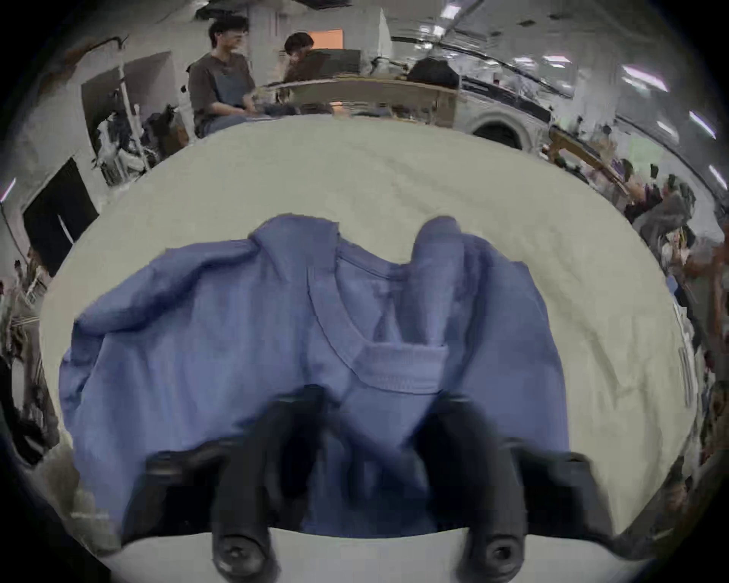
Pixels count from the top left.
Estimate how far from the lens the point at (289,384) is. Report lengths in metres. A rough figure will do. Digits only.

0.13

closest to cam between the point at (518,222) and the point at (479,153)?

point at (518,222)

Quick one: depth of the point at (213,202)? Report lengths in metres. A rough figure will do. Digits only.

0.21

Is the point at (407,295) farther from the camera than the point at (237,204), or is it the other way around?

point at (237,204)

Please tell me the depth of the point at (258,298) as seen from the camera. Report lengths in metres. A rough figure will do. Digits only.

0.15

